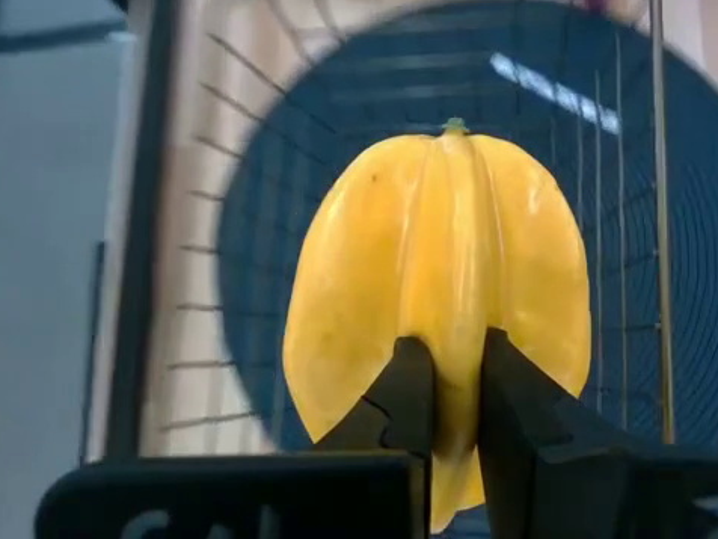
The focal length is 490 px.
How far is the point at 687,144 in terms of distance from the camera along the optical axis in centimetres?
29.4

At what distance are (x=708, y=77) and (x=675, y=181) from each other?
0.243 ft

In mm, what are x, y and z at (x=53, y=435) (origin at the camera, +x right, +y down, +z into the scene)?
(-852, 466, 1425)

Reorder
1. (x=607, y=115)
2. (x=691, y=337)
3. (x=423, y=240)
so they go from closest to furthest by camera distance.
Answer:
(x=423, y=240) → (x=691, y=337) → (x=607, y=115)

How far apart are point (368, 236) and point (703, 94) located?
30.2 centimetres

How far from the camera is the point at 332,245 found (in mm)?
120

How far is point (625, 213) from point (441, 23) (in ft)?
0.628

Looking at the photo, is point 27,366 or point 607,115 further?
point 27,366

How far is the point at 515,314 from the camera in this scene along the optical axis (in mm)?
112

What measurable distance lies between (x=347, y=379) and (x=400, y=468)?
0.085 meters

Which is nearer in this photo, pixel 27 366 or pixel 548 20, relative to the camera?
pixel 548 20

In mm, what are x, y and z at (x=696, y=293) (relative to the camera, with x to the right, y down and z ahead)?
(205, 15, 279)

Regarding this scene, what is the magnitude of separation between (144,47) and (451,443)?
43.7 centimetres

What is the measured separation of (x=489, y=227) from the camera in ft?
0.334

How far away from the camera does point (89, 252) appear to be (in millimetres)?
1488

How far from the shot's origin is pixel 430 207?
0.106 meters

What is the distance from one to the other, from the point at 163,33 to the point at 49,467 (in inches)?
56.04

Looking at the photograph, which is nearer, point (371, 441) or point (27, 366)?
point (371, 441)

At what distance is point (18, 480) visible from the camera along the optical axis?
1439 millimetres

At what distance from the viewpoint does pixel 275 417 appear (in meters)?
0.346

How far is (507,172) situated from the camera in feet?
0.383

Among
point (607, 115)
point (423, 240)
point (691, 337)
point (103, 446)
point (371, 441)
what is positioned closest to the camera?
point (371, 441)

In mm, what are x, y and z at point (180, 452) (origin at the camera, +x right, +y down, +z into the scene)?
(-129, 133, 363)
